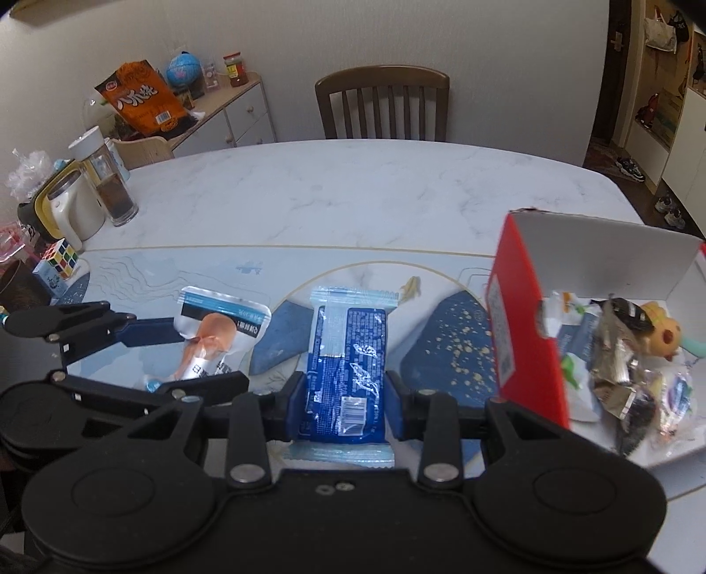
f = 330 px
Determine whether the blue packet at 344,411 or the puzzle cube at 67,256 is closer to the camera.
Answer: the blue packet
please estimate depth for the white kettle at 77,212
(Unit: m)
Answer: 0.465 m
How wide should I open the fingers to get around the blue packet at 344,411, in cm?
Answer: 3.5 cm
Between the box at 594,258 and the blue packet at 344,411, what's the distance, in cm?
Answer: 28.8 cm
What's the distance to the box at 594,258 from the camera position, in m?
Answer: 0.255 m
